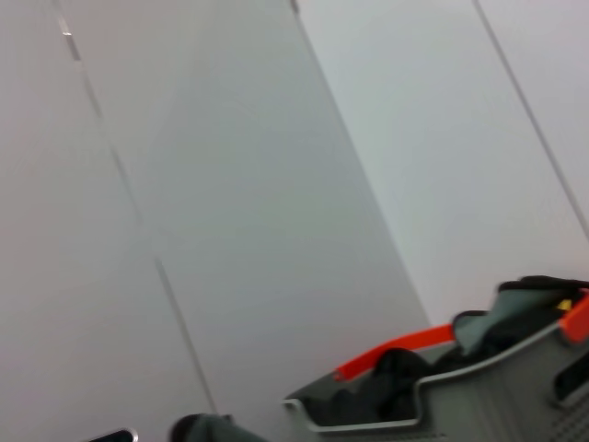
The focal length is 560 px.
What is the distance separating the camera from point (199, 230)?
83.7cm

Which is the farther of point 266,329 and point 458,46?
point 266,329

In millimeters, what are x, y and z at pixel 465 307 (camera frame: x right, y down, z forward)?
(252, 130, 857)

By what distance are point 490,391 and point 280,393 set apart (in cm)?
40.4

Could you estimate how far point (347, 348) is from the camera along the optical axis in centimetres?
88.2

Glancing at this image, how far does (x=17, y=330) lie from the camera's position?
0.711m

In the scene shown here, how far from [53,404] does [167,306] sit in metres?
0.185

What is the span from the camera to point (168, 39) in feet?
2.979

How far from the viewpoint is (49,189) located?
771 mm

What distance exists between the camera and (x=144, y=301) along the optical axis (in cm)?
77.9

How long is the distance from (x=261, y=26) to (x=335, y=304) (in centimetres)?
50.1

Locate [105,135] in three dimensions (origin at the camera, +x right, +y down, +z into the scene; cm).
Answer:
(-28.6, -12.7, 82.2)

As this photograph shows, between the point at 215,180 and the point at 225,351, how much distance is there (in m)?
0.260

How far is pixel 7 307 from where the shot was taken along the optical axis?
0.714m

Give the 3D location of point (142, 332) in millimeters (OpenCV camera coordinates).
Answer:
(-217, 151, 767)

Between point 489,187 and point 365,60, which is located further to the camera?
point 365,60

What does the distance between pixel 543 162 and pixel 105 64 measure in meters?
0.635

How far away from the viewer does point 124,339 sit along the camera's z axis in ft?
2.481

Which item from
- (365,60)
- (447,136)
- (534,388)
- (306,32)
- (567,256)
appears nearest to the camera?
(534,388)

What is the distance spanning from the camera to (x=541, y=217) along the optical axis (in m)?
0.670

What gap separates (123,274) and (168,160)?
0.187 meters

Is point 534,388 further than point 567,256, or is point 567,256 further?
point 567,256

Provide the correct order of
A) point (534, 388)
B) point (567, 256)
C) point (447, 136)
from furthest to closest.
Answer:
point (447, 136) → point (567, 256) → point (534, 388)
